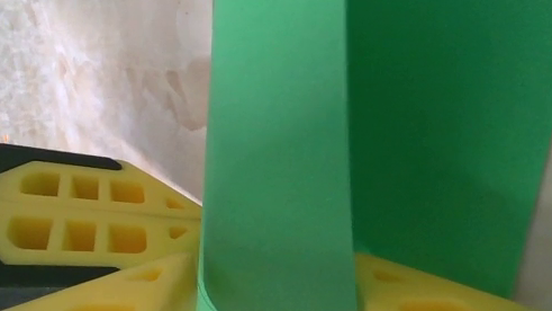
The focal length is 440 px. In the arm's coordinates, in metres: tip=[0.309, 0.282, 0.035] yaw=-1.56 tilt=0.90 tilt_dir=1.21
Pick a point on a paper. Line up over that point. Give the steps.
Paper: pixel (277, 114)
Spot straight below the gripper: (268, 273)
Error right in the image ≈ 0.009 m
Error up in the image ≈ 0.036 m
Image right, in the arm's axes = (cos(yaw), sin(yaw)) = (cos(-1.56), sin(-1.56)) = (0.011, -1.000)
Image up, in the arm's axes = (-sin(yaw), cos(yaw)) = (1.000, 0.011)
Move = error right × image right + error up × image up = 0.009 × (0.011, -1.000) + 0.036 × (1.000, 0.011) = (0.036, -0.009) m
New position = tip + move = (0.309, 0.282) + (0.036, -0.009) = (0.345, 0.273) m
Distance to move = √(0.036² + (-0.009)²) = 0.037 m
Lined up before moving (within 0.02 m)? 0.037 ≥ 0.02, so no
